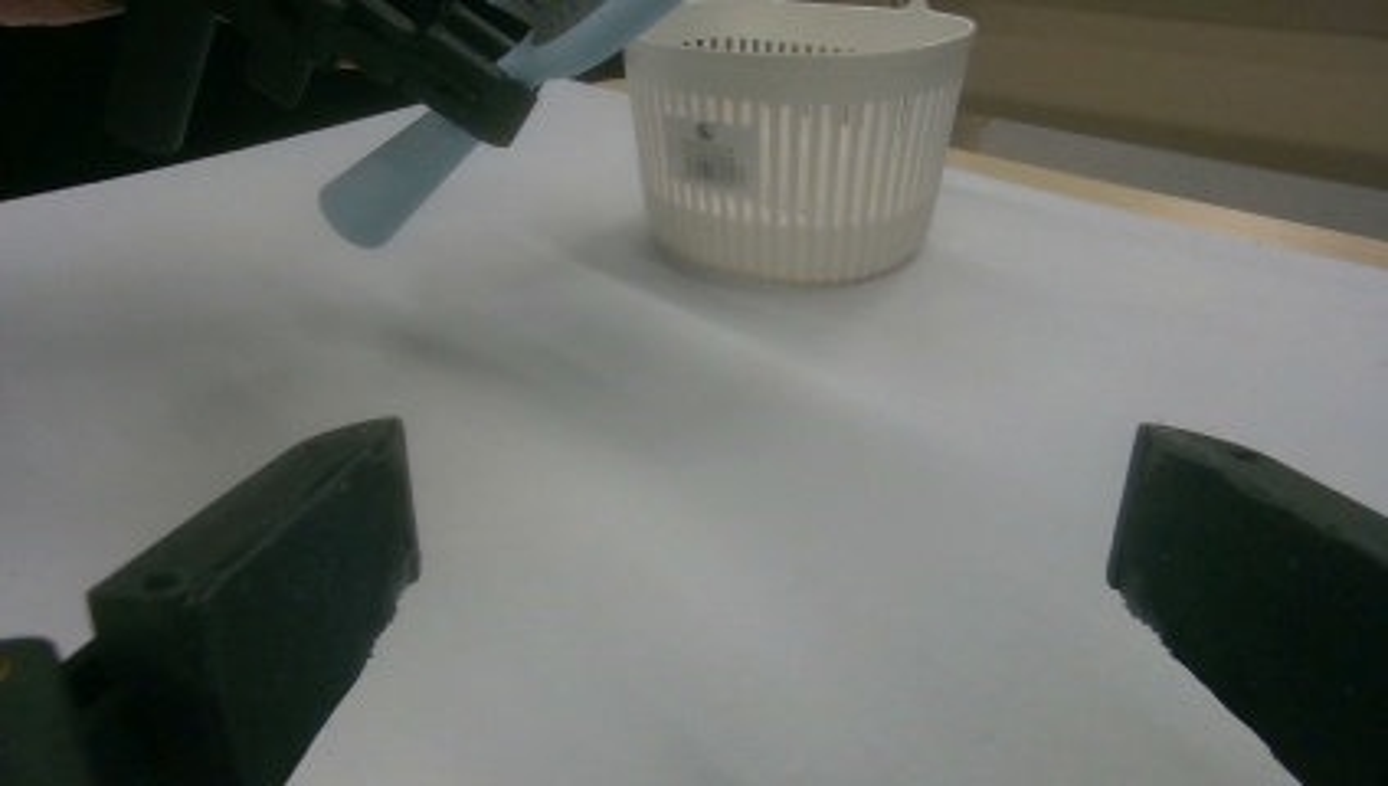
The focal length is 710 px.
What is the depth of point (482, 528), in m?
0.219
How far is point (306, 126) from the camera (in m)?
0.605
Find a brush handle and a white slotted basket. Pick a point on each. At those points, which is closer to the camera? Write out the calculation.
Brush handle: pixel (410, 175), depth ≈ 27.0 cm
White slotted basket: pixel (800, 139), depth ≈ 29.8 cm
Compare the depths: 27.0 < 29.8
Closer: brush handle
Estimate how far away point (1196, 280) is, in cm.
32.9
